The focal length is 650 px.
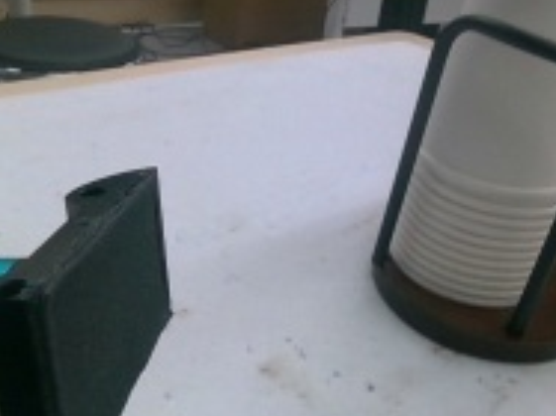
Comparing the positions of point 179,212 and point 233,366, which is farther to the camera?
point 179,212

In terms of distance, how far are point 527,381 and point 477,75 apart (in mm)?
125

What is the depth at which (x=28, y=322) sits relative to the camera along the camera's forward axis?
69mm

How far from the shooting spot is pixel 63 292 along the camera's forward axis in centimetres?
7.4

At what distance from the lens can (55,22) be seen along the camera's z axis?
1356mm

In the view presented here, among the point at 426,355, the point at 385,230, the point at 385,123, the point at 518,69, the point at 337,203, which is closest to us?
the point at 518,69

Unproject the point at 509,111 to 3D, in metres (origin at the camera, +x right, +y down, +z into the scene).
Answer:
(0.088, -0.037, 0.238)

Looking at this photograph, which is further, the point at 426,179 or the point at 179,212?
the point at 179,212

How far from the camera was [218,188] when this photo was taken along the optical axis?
1.216 ft

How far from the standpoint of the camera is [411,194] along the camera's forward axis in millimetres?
276

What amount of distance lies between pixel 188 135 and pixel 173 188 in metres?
0.074

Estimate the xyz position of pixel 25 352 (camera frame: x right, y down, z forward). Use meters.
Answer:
(-0.026, 0.015, 0.070)

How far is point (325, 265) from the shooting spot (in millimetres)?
312

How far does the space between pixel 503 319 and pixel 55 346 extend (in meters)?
0.233

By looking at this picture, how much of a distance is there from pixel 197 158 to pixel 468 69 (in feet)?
0.658

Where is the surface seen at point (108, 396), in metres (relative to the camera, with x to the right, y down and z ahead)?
(-0.021, 0.024, 0.085)

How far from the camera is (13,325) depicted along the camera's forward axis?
70mm

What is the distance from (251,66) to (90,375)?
511 millimetres

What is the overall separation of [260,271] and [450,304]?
0.290ft

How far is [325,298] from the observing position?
0.290 meters

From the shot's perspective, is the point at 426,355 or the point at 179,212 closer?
the point at 426,355

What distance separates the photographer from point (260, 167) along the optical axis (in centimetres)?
40.0

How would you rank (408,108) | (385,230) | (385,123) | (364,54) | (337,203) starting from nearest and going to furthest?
(385,230) < (337,203) < (385,123) < (408,108) < (364,54)
